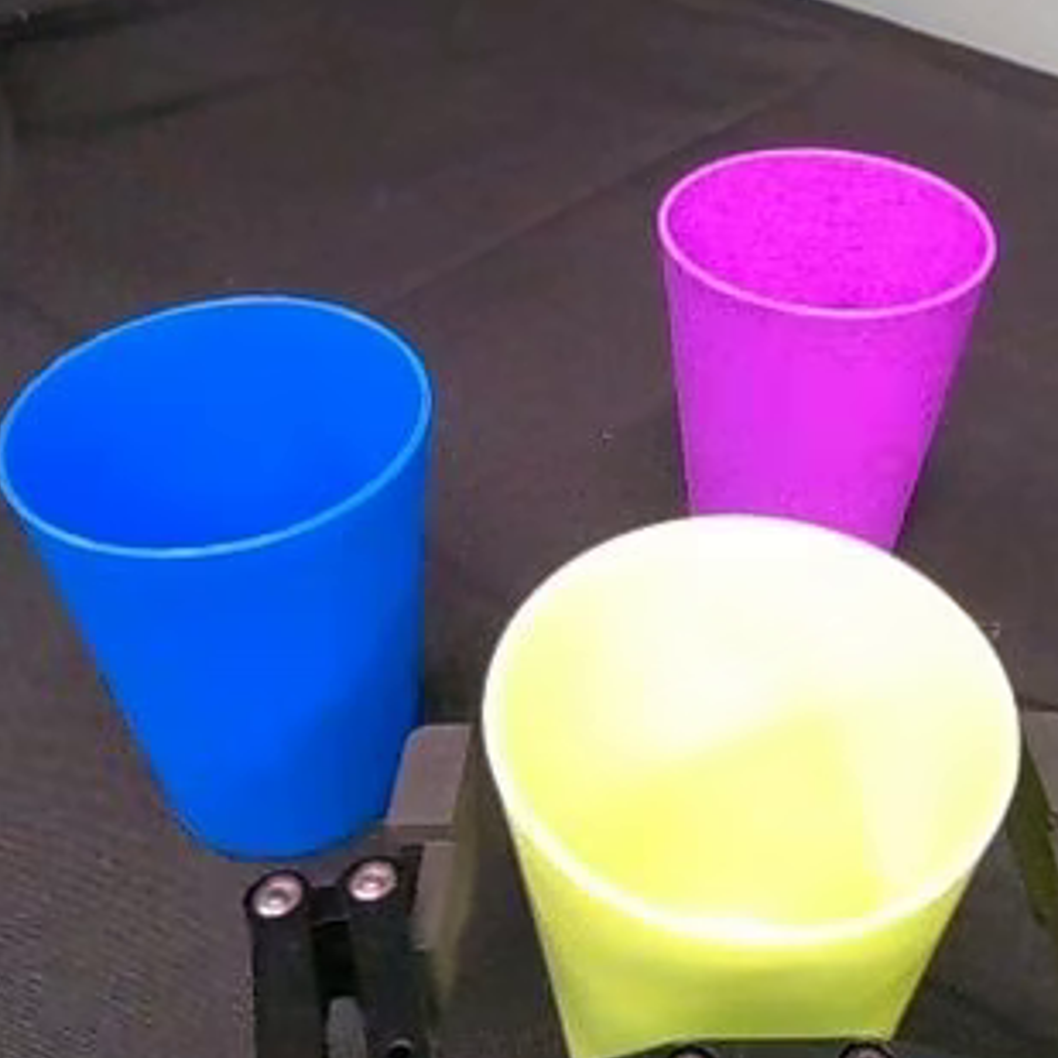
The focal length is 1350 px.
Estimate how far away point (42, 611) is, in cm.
28.0
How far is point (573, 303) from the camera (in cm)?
38.1
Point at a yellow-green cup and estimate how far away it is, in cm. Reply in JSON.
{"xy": [754, 744], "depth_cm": 18.4}
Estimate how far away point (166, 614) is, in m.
0.18
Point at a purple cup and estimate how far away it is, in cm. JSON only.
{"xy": [830, 272], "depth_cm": 29.8}
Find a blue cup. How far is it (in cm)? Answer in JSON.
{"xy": [213, 467], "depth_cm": 24.3}
